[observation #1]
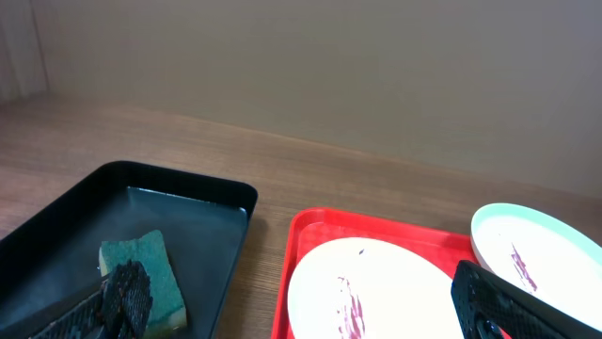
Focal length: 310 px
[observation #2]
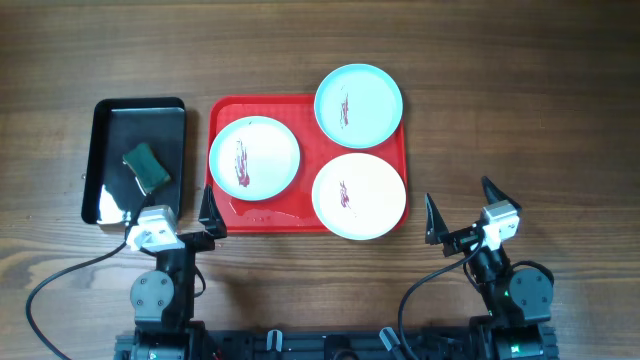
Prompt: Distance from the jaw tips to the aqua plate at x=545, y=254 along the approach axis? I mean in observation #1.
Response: 239 mm.

